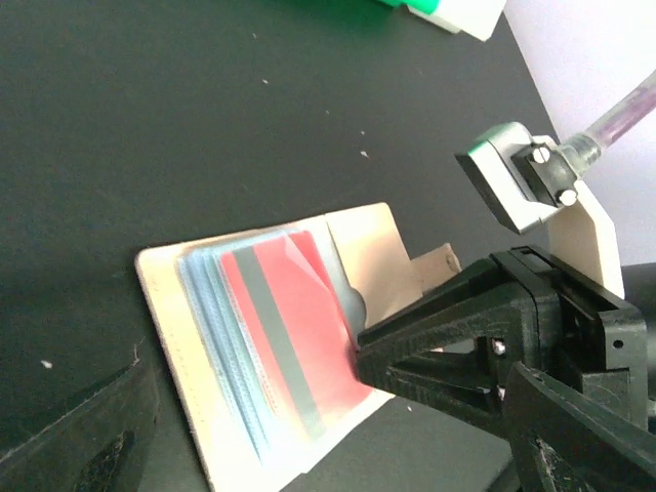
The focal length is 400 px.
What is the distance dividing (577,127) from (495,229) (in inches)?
17.04

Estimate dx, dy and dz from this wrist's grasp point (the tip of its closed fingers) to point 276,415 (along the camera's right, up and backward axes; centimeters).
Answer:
(-2.2, -3.3, -6.3)

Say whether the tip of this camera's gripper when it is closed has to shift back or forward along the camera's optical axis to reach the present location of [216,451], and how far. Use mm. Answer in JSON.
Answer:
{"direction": "forward", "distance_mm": 49}

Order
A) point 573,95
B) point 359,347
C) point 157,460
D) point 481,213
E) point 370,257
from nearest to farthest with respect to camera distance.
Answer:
1. point 157,460
2. point 359,347
3. point 370,257
4. point 481,213
5. point 573,95

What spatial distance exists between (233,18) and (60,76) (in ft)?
0.366

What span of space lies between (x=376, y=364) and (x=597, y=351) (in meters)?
0.087

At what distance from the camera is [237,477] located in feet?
0.480

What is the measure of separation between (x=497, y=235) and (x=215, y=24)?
0.930 feet

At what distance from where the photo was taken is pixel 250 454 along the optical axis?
0.496ft

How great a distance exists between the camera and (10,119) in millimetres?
140

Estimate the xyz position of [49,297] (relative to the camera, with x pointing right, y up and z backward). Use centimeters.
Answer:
(-9.2, -1.6, -13.0)

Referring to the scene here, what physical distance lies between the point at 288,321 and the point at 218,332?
0.105 ft

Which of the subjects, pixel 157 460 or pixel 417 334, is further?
pixel 417 334

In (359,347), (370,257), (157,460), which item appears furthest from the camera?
(370,257)

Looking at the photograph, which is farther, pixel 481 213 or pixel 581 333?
pixel 481 213

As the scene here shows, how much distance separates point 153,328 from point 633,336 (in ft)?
0.537

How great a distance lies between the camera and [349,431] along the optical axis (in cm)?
18.5

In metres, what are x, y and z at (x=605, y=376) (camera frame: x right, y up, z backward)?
(0.091, -0.042, -0.131)

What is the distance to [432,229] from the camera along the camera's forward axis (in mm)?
295

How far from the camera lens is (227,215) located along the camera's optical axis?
0.185 meters

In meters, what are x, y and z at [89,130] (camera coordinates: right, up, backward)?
(-0.094, 0.047, -0.157)

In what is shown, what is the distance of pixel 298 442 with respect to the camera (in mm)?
161

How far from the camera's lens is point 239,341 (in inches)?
6.19

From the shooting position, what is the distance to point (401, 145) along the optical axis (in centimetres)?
30.6

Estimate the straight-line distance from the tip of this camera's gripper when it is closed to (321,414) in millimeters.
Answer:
84

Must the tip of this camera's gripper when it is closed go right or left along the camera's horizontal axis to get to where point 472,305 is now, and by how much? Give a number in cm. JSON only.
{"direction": "right", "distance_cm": 5.9}

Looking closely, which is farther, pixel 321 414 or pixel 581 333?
pixel 321 414
